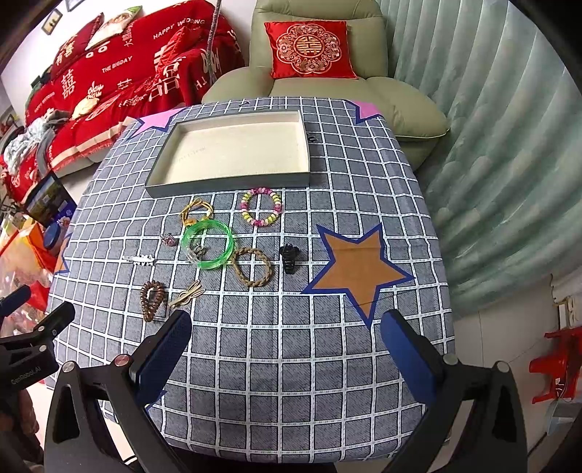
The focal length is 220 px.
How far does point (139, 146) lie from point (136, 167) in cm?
9.3

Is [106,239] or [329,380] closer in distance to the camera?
[329,380]

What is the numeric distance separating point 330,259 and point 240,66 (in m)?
1.577

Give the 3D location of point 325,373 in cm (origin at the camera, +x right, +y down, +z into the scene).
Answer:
(4.9, 14.9, 23.7)

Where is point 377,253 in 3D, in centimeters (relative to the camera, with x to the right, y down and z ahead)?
(13.4, 0.7, 30.6)

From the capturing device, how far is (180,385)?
8.89 inches

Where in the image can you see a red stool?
[555,364]

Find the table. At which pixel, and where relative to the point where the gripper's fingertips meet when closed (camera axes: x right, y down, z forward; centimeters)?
[291,382], offset (0.6, 12.2, 10.3)

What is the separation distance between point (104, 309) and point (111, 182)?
0.995ft

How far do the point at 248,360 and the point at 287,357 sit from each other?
48mm

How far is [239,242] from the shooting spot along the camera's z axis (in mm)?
315

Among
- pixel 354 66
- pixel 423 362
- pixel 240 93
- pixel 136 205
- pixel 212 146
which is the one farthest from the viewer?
pixel 354 66

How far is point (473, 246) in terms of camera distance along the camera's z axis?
62.0 centimetres

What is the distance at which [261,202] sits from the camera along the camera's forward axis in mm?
345

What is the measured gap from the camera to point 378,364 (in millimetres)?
239

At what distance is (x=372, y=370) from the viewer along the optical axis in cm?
23.6

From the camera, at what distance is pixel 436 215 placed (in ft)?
2.616

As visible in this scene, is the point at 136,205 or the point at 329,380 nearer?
the point at 329,380

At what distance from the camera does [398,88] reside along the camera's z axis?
28.23 inches
